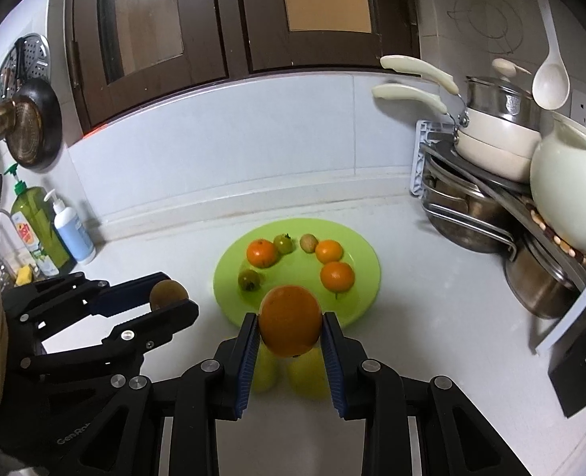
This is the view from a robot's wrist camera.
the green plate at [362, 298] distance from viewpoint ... 10.7 inches.
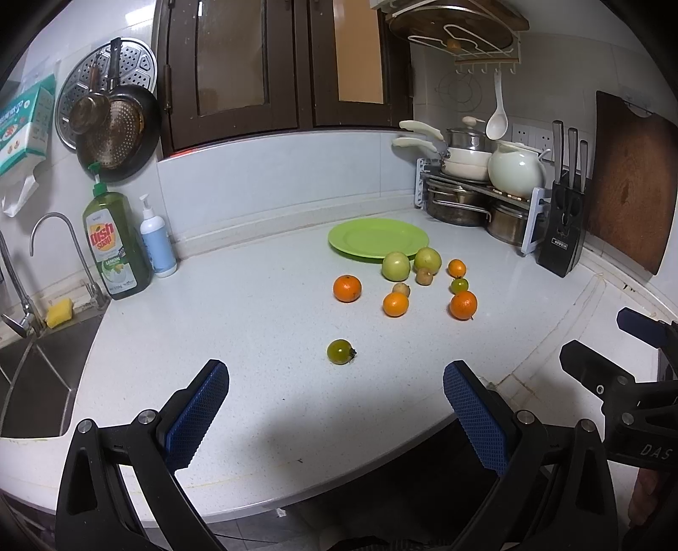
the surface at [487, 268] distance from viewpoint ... 18.1 inches.
